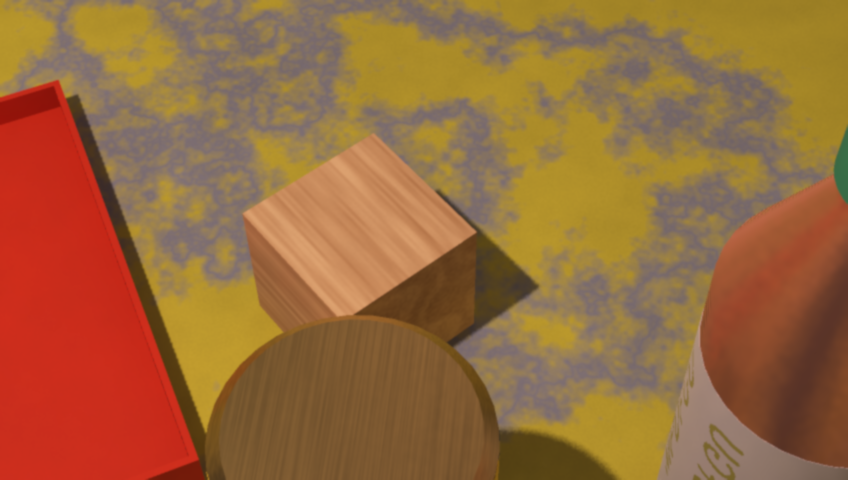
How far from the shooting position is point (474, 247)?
1.517ft

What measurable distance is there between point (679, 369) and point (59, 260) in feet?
0.741

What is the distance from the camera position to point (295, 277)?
0.452m

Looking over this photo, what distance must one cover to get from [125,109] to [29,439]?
150 mm

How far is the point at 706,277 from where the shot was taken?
1.676 feet

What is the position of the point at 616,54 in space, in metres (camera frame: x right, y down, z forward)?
(0.079, -0.076, 0.576)

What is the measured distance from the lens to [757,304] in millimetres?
323

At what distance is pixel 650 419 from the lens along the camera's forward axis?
47.7cm

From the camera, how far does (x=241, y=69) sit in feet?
1.882

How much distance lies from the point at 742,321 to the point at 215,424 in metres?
0.132

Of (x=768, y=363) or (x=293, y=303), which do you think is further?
(x=293, y=303)

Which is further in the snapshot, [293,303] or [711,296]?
[293,303]

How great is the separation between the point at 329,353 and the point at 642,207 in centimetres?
20.1

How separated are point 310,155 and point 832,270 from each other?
278 millimetres

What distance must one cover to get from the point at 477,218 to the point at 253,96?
0.354 feet

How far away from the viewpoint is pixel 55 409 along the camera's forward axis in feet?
1.568

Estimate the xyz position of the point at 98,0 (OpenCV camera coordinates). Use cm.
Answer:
(-13.8, -10.1, 59.8)

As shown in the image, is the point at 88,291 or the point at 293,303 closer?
the point at 293,303

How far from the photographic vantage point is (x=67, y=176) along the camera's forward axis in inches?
21.17

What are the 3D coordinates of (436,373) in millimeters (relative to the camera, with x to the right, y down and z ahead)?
(3, 34, 361)

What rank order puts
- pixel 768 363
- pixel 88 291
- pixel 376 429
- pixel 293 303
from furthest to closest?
pixel 88 291, pixel 293 303, pixel 376 429, pixel 768 363

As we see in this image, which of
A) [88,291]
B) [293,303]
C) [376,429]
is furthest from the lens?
[88,291]

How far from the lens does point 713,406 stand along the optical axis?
13.80 inches
